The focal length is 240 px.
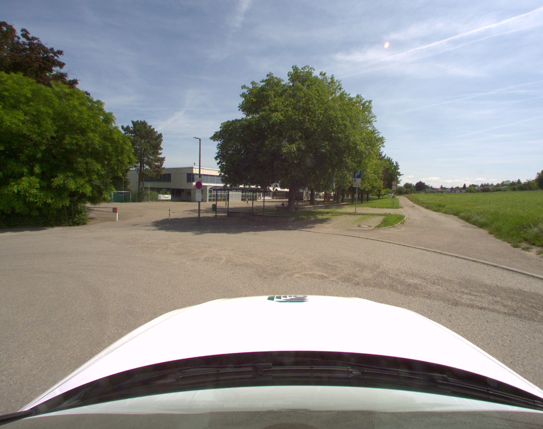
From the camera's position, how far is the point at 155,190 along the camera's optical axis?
2663 inches

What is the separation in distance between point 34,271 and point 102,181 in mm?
15982

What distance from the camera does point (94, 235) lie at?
1330 cm

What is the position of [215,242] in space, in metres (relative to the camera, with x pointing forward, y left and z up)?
(9.98, 2.22, -1.08)

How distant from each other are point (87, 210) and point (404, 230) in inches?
790

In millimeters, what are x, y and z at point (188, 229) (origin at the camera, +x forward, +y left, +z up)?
(14657, 4815, -859)

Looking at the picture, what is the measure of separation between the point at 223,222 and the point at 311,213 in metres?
6.62

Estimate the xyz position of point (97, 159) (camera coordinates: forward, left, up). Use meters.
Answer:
(19.74, 13.61, 4.27)

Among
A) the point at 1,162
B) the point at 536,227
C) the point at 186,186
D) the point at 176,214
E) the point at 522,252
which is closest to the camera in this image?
the point at 522,252

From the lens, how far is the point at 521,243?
24.1ft

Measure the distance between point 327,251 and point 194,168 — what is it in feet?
180

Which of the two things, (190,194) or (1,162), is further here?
(190,194)

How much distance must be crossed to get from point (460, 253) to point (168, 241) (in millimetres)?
10314

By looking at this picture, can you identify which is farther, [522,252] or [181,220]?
[181,220]

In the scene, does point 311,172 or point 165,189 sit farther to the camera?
point 165,189

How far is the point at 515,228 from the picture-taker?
8.74 meters

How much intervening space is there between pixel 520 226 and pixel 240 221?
49.2ft

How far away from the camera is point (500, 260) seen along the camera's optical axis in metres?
5.56

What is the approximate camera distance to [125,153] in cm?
1811

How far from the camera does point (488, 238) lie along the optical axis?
885 centimetres

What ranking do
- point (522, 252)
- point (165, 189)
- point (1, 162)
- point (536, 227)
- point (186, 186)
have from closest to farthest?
point (522, 252) < point (536, 227) < point (1, 162) < point (186, 186) < point (165, 189)

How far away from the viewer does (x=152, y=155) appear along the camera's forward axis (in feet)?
162

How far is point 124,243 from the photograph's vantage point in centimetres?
1028
